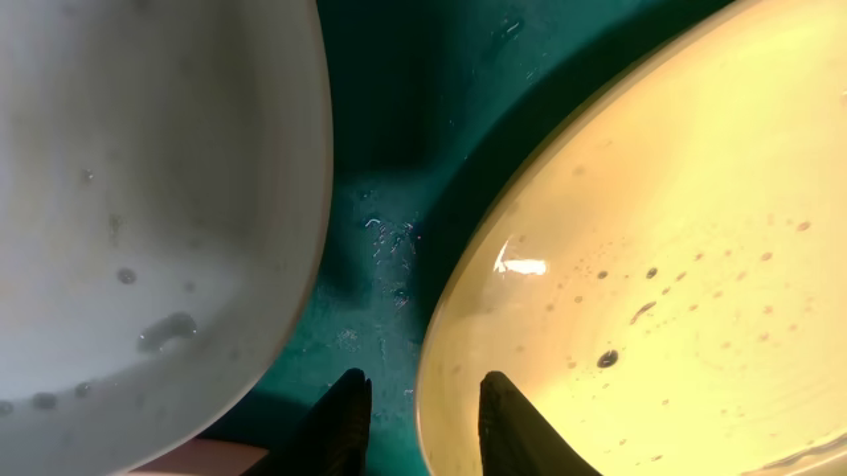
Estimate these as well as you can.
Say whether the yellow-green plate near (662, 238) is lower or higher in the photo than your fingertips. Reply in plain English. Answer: The yellow-green plate near (662, 238) is higher in the photo.
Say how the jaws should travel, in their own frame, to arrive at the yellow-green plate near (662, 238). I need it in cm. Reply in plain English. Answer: Move the gripper 5.5cm to the right, 2.9cm up and 1.7cm forward.
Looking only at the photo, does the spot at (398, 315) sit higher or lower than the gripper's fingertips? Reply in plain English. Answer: In the photo, the spot at (398, 315) appears higher than the gripper's fingertips.
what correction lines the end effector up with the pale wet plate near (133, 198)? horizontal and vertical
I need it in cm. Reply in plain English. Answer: Move the gripper 5.7cm to the left and 4.2cm up.
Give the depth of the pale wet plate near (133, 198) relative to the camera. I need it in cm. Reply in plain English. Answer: 8.4cm or so.
